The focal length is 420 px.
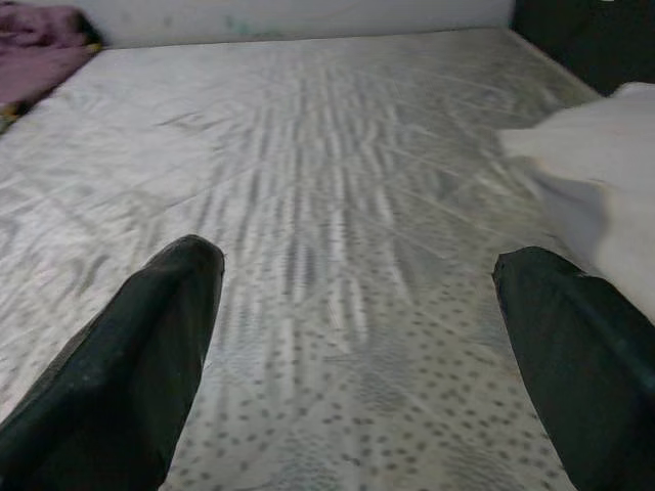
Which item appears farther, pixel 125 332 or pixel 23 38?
pixel 23 38

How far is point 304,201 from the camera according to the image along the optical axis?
2.150 ft

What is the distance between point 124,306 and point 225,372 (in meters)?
0.395

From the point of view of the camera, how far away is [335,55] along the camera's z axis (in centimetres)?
116.9

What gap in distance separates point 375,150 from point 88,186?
0.506 metres

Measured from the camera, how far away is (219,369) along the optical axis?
0.436 meters

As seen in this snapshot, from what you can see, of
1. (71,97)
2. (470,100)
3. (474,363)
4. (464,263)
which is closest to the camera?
(474,363)

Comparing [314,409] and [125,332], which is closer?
[125,332]

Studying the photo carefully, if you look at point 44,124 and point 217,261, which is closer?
point 217,261

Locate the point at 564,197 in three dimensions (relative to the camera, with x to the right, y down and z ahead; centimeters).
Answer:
(30.4, -5.6, 53.1)

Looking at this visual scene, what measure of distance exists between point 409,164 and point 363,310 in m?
0.338

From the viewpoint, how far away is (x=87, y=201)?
2.243 feet

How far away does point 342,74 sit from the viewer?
1059 mm

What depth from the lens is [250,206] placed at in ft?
2.127

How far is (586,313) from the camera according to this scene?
0.231ft

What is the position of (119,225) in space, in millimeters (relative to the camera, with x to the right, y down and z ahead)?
(-314, -24, 628)

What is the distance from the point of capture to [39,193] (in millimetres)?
709

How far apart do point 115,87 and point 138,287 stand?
3.876ft

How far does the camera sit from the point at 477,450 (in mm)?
367

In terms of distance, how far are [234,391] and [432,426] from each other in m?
0.194

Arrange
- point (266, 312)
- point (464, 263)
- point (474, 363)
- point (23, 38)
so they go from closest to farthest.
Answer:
point (474, 363) → point (266, 312) → point (464, 263) → point (23, 38)

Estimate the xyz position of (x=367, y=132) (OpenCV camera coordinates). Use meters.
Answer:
(0.080, -0.215, 0.820)

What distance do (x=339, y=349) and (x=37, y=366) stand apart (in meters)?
0.326
